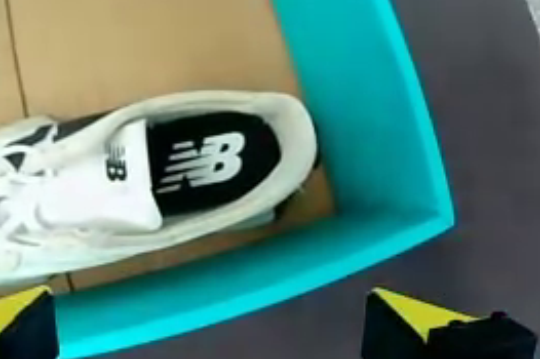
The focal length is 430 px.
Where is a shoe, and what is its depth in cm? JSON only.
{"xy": [44, 197], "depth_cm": 21.0}
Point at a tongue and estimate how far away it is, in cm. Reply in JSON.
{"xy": [103, 189], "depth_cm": 20.3}
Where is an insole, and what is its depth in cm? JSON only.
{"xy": [208, 156], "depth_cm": 27.2}
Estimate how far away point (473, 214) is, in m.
0.342
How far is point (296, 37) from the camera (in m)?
0.312
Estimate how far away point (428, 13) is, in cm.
36.4
